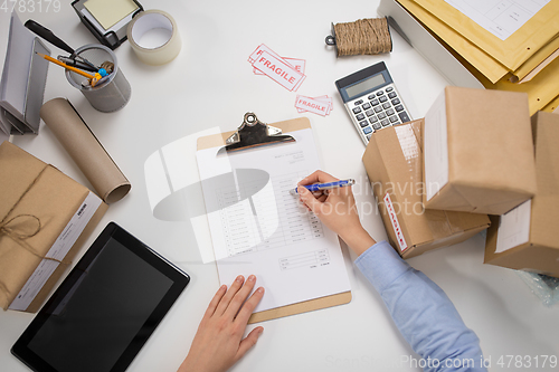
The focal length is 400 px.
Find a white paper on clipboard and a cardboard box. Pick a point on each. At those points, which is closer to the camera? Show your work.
White paper on clipboard: at (271, 222), depth ≈ 64.4 cm
Cardboard box: at (407, 194), depth ≈ 55.8 cm
Depths: 55.8 < 64.4
Closer to the camera: cardboard box
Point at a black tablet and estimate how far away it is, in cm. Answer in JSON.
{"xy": [103, 307], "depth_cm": 60.1}
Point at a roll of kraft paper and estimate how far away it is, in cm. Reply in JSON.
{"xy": [85, 150], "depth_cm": 63.9}
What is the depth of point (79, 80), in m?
0.646
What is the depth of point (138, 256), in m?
0.624
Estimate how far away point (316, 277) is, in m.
0.620
